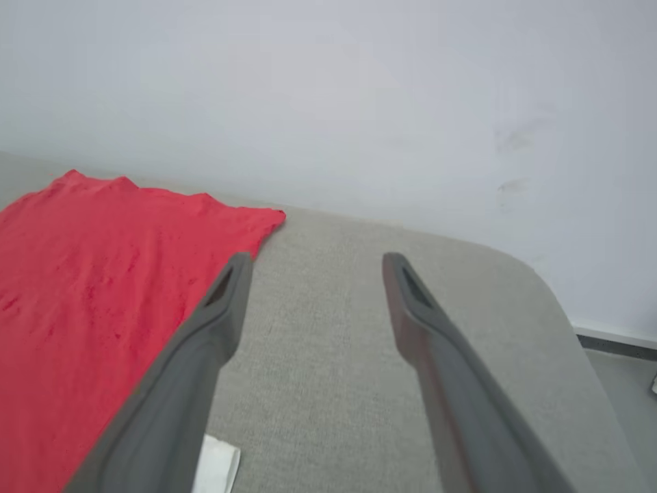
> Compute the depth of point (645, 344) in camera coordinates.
~78.8 centimetres
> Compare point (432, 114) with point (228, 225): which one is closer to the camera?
Point (228, 225)
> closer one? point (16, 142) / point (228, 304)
Point (228, 304)
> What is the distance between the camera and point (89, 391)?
~24.4 centimetres
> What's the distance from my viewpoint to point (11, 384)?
~23.8 centimetres
